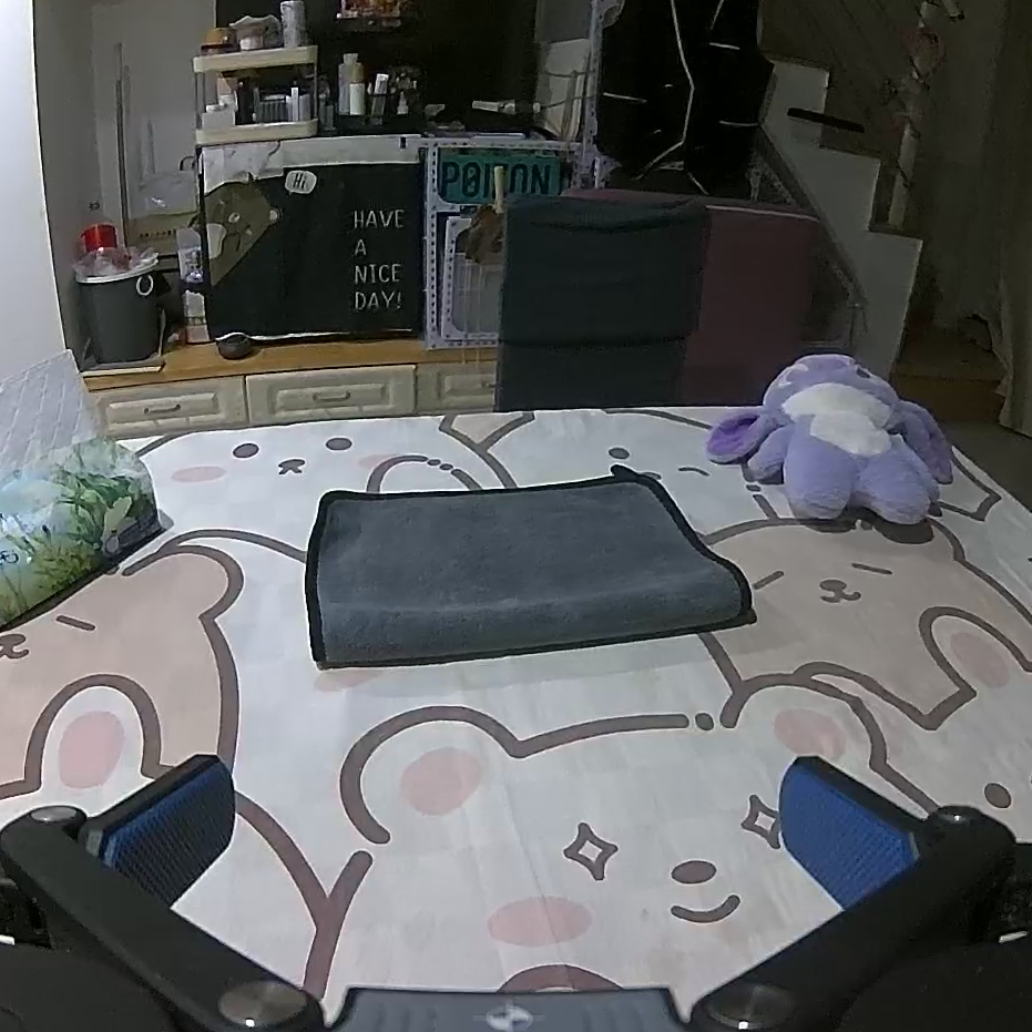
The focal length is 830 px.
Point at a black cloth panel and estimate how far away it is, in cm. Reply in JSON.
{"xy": [333, 251], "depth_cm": 212.7}
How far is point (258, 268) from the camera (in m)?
2.12
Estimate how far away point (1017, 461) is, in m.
2.53
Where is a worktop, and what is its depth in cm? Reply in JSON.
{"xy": [399, 760], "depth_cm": 46.1}
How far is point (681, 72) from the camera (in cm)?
185.2
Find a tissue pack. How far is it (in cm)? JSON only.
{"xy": [44, 528], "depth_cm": 52.0}
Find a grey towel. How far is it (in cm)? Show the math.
Position in the image: (521, 572)
Opposite edges: (305, 584), (712, 549)
Size in the image = sqrt((712 - 305)^2 + (584 - 549)^2) = 409 px
Physical size ≈ 30.3 cm
Depth = focal length * physical size / size in the image = 830 * 30.3 / 409 = 61.5 cm
